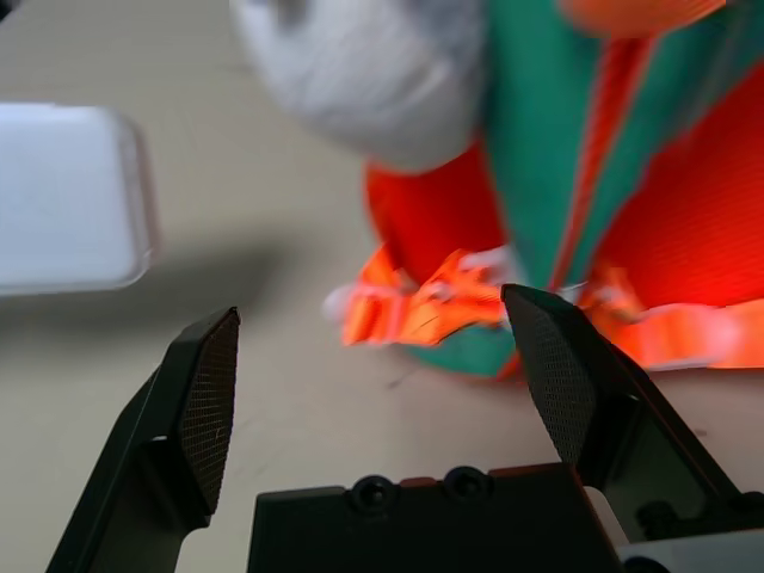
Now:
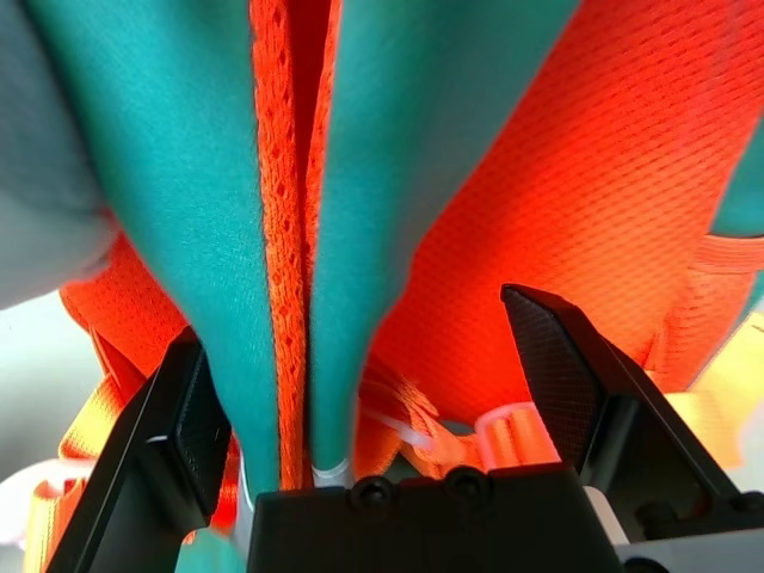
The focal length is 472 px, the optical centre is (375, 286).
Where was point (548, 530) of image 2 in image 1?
on the gripper
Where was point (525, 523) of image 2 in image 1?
on the gripper
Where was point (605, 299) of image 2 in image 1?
out of view
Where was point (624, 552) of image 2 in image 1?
on the gripper
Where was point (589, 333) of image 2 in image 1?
on the gripper
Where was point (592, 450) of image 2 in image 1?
on the gripper
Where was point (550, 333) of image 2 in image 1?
on the gripper
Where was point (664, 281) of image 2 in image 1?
out of view
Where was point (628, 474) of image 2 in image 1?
on the gripper
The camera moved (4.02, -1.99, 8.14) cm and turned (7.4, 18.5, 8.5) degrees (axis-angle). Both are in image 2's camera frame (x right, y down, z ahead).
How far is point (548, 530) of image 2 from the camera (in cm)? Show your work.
In image 1: it moves with the camera, so can't triangulate
Depth ≈ 6.2 cm
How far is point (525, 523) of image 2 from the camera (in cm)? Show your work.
In image 1: it moves with the camera, so can't triangulate
Depth ≈ 6.3 cm
